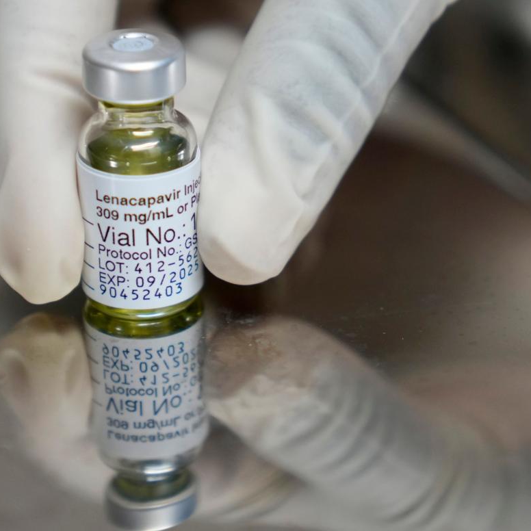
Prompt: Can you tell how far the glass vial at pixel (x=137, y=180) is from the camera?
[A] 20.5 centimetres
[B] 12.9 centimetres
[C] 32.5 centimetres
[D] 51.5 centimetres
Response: A

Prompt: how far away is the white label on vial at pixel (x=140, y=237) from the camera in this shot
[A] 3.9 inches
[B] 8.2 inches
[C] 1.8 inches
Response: B

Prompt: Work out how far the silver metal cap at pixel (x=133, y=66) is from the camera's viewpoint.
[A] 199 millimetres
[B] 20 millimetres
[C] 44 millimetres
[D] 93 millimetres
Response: A

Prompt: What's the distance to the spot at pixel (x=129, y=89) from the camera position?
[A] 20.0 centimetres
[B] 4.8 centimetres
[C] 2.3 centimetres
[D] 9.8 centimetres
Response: A

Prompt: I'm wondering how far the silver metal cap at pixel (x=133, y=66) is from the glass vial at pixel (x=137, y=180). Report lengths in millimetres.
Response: 15 millimetres.

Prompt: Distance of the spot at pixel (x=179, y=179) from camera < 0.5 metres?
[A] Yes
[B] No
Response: A

